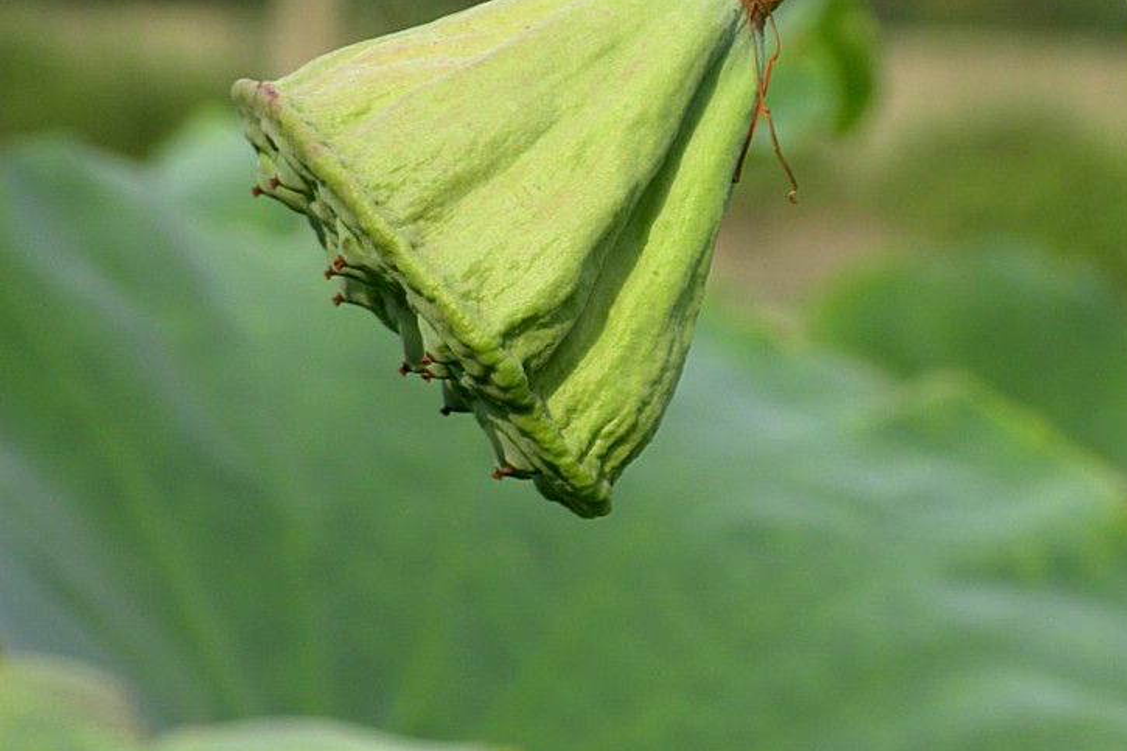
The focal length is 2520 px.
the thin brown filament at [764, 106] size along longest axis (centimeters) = 3.1
